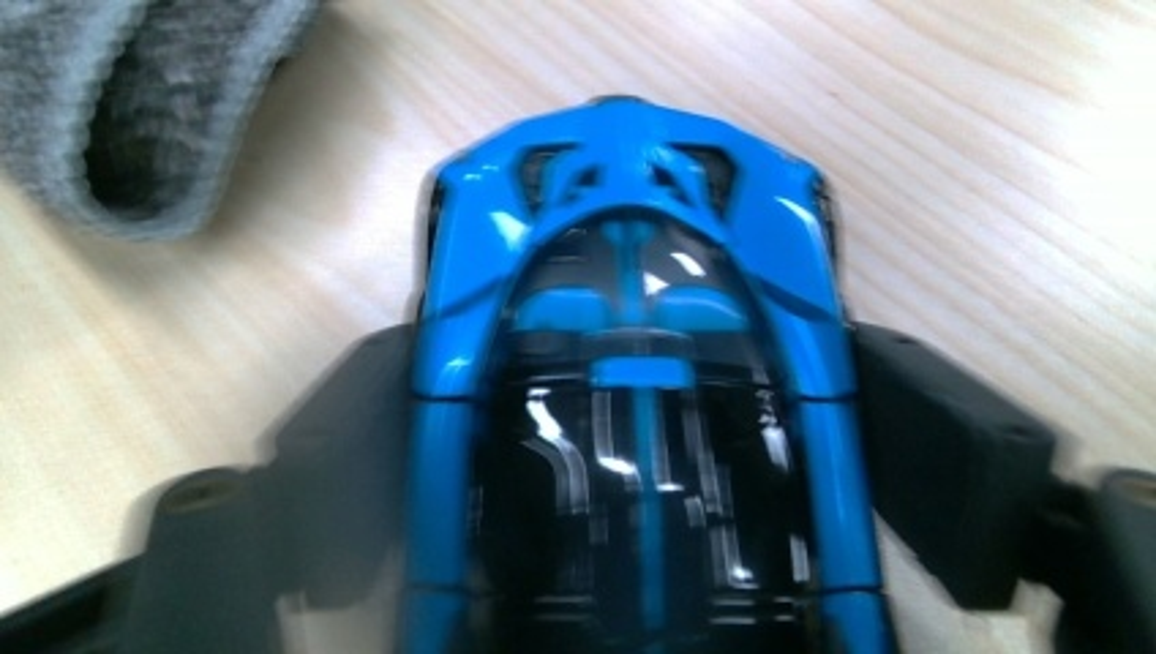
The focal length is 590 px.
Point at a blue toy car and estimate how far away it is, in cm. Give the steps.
Pixel: (639, 505)
Opposite edges: (413, 376), (852, 376)
Size in the image = 852 − 413 = 439 px
True size ≈ 5.8 cm
Depth = focal length × true size ÷ size in the image = 590 × 5.8 ÷ 439 = 7.8 cm
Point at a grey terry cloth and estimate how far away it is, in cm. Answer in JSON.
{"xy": [134, 74], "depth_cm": 9.7}
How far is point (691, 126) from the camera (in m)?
0.09
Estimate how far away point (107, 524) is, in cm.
10.3
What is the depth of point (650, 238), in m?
0.08
